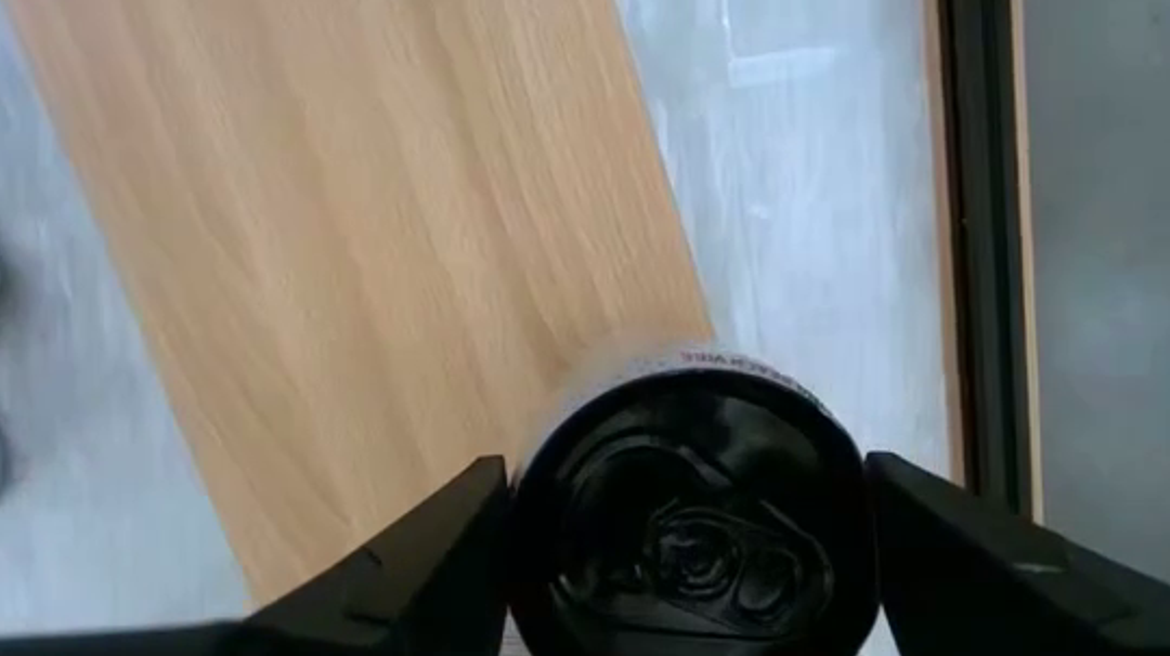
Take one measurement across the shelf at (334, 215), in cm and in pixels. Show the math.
Real size ~ 19.3 cm
Edges: (132, 299), (637, 91)
Apparent size = sqrt((637 - 132)**2 + (299 - 91)**2) = 546 px
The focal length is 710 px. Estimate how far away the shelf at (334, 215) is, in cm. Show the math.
Depth = focal length * real size / apparent size = 710 * 19.3 / 546 = 25.1 cm
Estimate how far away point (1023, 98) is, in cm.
29.2
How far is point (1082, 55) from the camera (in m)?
0.715
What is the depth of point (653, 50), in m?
0.287
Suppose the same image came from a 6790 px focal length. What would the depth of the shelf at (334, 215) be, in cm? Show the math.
Depth = focal length * real size / apparent size = 6790 * 19.3 / 546 = 240.0 cm
